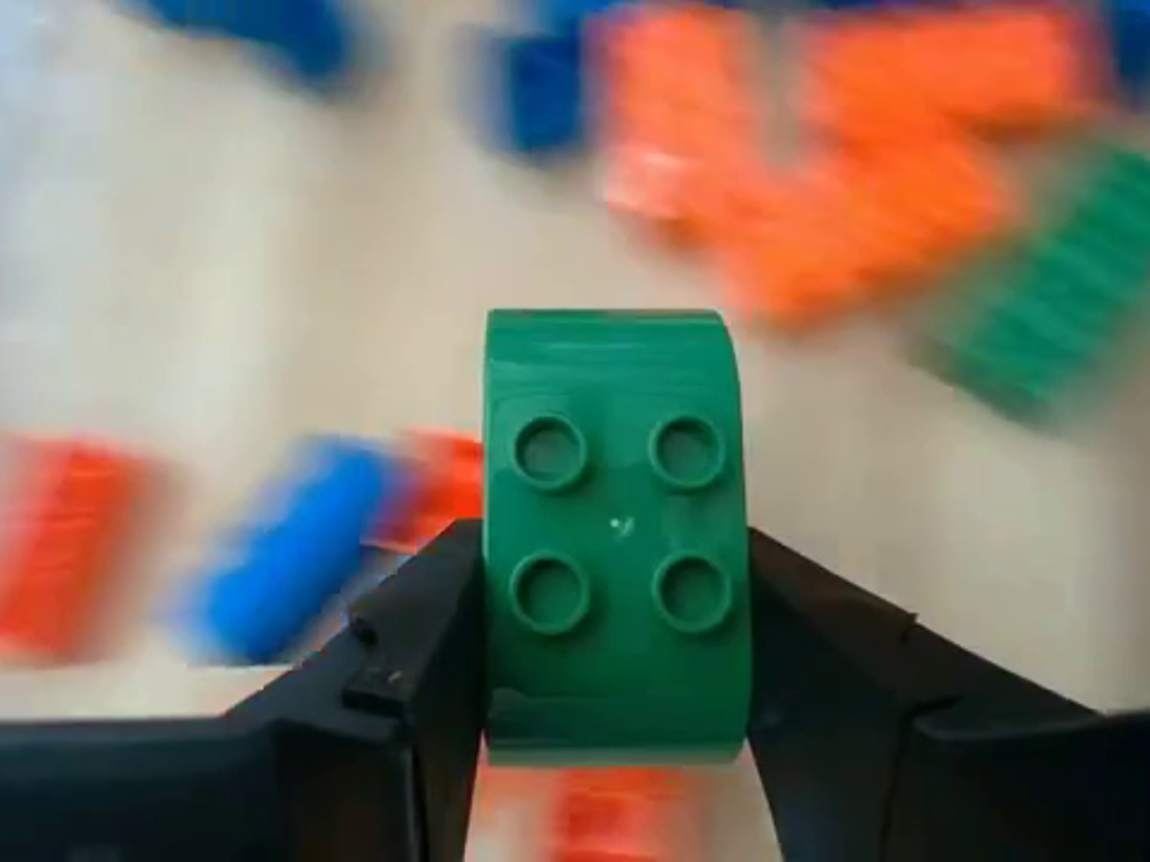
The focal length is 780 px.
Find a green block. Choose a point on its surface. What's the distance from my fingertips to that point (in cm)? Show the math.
Where the fingertips would meet: at (610, 574), depth ≈ 11.0 cm
Green block: at (619, 532), depth ≈ 9.1 cm
Ahead = object depth - fingertip depth = 9.1 - 11.0 = -1.9 cm
Right of the fingertips ≈ -0.1 cm
Down from the fingertips ≈ -0.8 cm
Distance = sqrt(ahead^2 + right^2 + down^2) = sqrt((-1.9)^2 + (-0.1)^2 + (-0.8)^2) = 2.1 cm
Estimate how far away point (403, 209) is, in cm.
25.1
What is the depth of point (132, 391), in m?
0.257
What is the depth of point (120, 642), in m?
0.232
